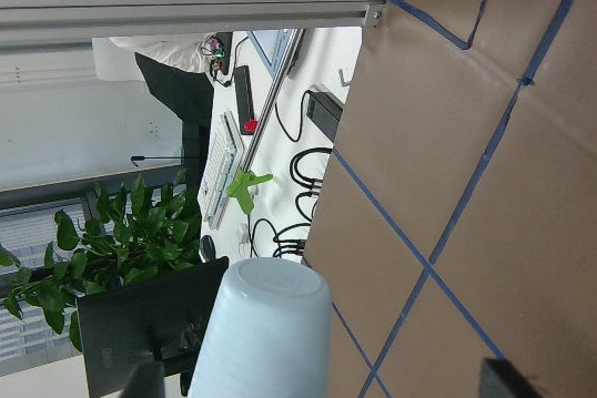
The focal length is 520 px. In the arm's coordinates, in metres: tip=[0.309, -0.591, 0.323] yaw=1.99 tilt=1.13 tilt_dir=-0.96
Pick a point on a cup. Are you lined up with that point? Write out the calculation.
Cup: at (257, 354)
Where the gripper would land, going straight down: right of the image
Offset right in the image: about -0.089 m
Offset up in the image: about -0.052 m
Image right, in the arm's axes = (cos(yaw), sin(yaw)) = (cos(1.99), sin(1.99)) = (-0.407, 0.913)
Image up, in the arm's axes = (-sin(yaw), cos(yaw)) = (-0.913, -0.407)
Move = offset right * image right + offset up * image up = -0.089 * (-0.407, 0.913) + (-0.052) * (-0.913, -0.407) = (0.084, -0.060) m
New position = tip + move = (0.309, -0.591) + (0.084, -0.060) = (0.393, -0.651) m
Length of the move = sqrt(0.084^2 + (-0.060)^2) = 0.103 m
Lined up (within 0.02 m)? 0.103 >= 0.02, so no
